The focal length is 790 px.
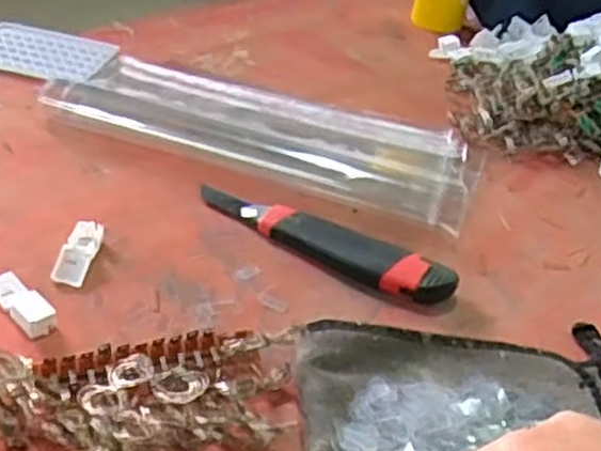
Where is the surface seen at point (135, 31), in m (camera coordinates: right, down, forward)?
(-0.173, -0.203, 0.817)

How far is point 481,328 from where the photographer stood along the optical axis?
0.52 metres

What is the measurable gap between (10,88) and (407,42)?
44.8cm

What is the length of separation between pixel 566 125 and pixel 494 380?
0.35 metres

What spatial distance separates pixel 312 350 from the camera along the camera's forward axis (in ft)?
1.48

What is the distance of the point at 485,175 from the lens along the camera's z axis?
67.6cm

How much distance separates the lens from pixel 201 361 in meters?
0.44

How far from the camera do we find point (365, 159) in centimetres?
67.6

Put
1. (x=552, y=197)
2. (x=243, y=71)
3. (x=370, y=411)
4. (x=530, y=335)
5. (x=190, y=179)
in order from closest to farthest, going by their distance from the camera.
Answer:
1. (x=370, y=411)
2. (x=530, y=335)
3. (x=190, y=179)
4. (x=552, y=197)
5. (x=243, y=71)

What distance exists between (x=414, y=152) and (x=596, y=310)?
0.697 feet

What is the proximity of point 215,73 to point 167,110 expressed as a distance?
0.10m

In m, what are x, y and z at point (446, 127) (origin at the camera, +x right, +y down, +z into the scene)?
(0.134, -0.090, 0.728)

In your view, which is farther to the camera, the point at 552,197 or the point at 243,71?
the point at 243,71

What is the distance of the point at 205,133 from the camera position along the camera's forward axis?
664 mm

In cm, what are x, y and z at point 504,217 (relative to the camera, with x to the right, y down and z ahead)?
(16.0, -0.6, 62.7)

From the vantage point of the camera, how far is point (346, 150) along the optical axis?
0.68 m

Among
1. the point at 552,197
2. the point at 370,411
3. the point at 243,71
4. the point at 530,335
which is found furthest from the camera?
the point at 243,71

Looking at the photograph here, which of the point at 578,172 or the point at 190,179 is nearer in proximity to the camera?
the point at 190,179

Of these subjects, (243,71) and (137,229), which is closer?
(137,229)

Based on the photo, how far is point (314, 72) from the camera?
804 millimetres

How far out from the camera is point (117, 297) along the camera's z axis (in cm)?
48.5

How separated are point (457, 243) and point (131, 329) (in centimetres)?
25.5

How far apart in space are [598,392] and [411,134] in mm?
308
